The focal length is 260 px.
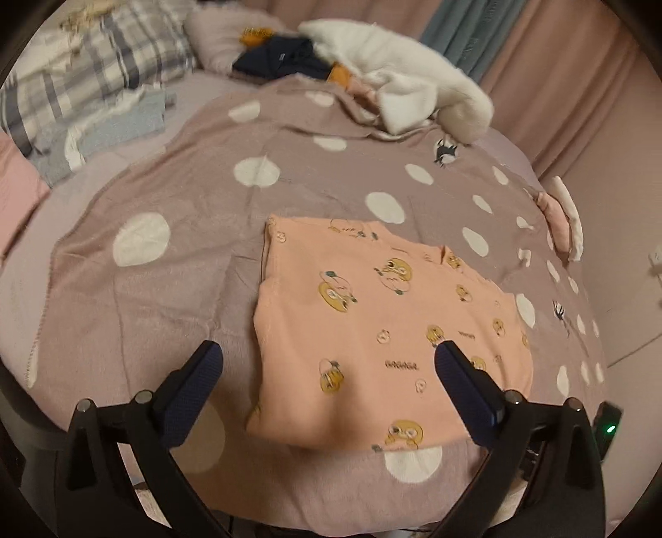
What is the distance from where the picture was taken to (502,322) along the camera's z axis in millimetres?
275

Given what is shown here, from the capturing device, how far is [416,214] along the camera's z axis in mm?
382

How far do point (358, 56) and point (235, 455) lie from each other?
2.503 ft

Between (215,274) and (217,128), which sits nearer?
(215,274)

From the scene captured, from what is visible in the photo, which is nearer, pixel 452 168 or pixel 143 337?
pixel 143 337

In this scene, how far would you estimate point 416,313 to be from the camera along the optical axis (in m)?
0.242

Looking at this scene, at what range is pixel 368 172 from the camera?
0.408 metres

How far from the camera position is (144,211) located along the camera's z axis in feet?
0.705

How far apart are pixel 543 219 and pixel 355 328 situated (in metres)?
0.798

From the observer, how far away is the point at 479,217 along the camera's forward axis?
1.568ft

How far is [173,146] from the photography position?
27.6cm

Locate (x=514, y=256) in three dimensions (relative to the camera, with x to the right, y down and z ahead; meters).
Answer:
(0.390, -0.030, 0.442)

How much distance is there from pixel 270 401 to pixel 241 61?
72.9 cm

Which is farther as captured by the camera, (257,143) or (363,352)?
(257,143)

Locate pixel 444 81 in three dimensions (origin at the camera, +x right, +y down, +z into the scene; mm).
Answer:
(279, -469, 453)

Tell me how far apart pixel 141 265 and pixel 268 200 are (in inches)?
6.41

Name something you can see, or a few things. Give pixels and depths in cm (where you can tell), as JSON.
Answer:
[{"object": "peach garment", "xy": [372, 330], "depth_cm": 21.5}, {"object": "grey plaid cloth", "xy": [104, 62]}, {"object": "mauve blanket", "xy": [166, 290], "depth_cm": 18.5}]

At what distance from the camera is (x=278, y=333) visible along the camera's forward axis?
6.56 inches
